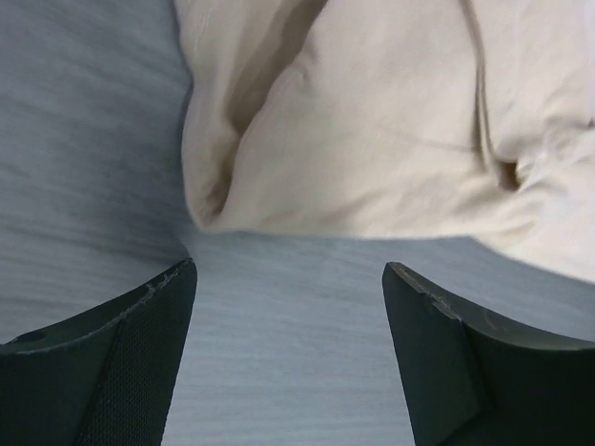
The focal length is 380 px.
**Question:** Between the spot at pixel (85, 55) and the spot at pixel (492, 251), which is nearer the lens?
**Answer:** The spot at pixel (85, 55).

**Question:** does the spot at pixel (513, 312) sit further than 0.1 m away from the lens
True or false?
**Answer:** True.

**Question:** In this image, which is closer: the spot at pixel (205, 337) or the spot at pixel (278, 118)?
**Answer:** The spot at pixel (278, 118).

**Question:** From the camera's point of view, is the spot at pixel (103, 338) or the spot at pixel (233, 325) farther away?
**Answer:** The spot at pixel (233, 325).

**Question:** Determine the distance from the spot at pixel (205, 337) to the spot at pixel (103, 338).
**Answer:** 0.094 m.

